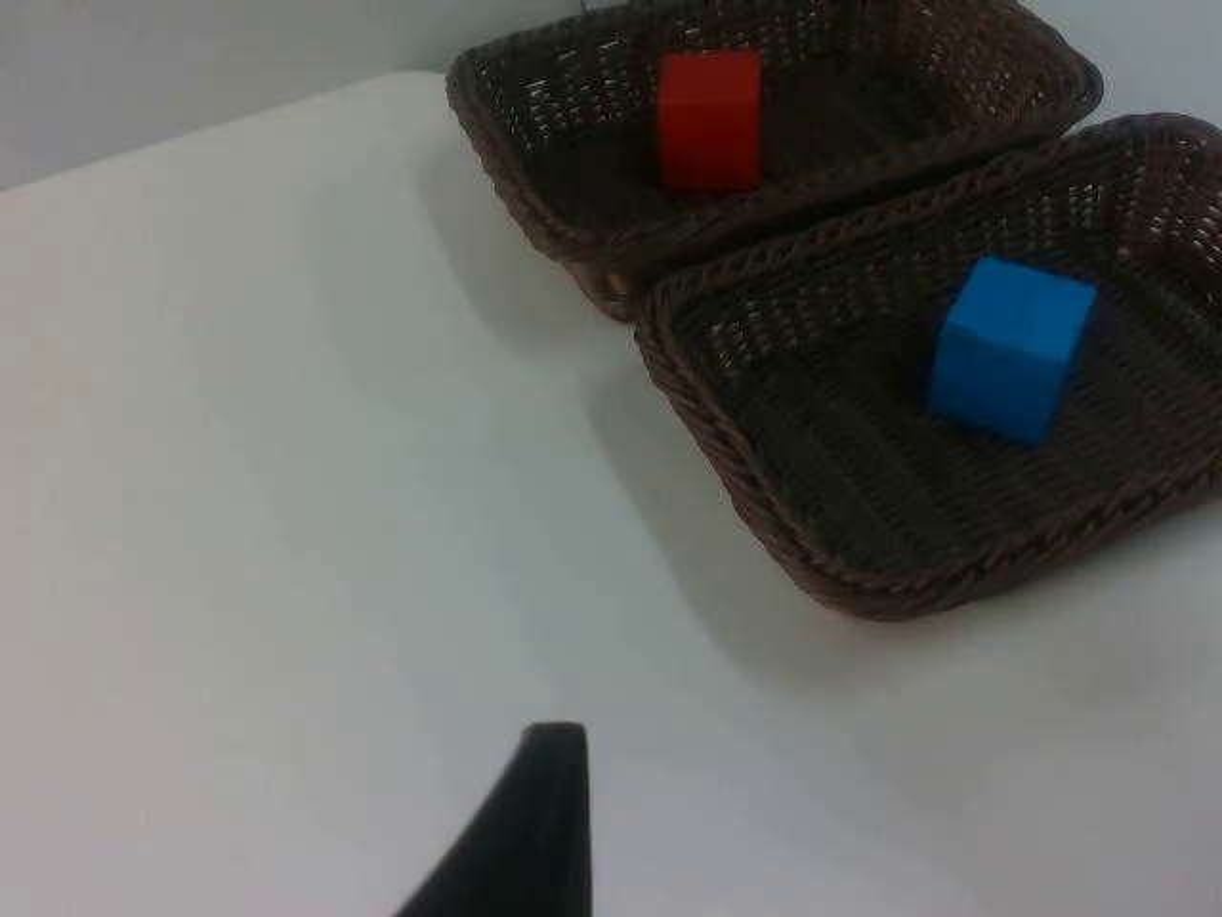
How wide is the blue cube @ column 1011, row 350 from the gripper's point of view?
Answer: It's about 0.051m across.
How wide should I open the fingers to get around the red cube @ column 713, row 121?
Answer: Something like 0.050m.
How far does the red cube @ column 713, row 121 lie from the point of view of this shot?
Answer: Approximately 0.578m.
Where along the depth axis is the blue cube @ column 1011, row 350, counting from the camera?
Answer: 0.466m or so.
